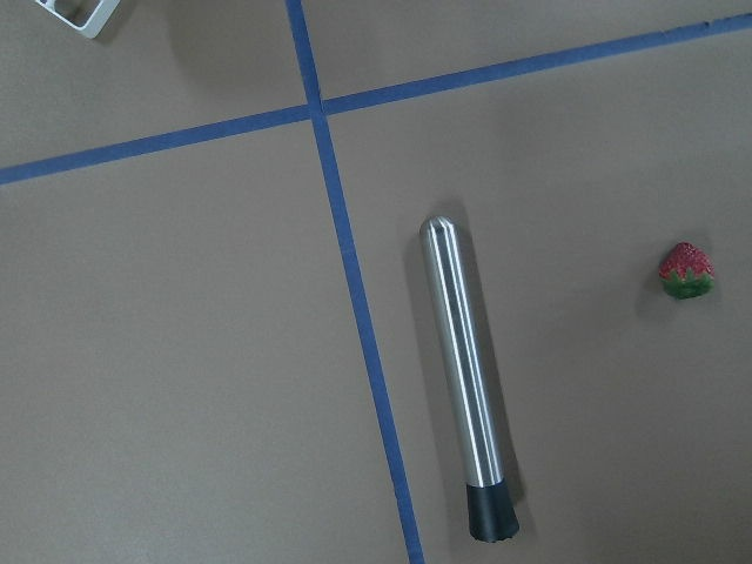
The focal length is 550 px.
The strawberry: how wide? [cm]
3.2 cm.
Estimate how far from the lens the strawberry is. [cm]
34.3 cm.
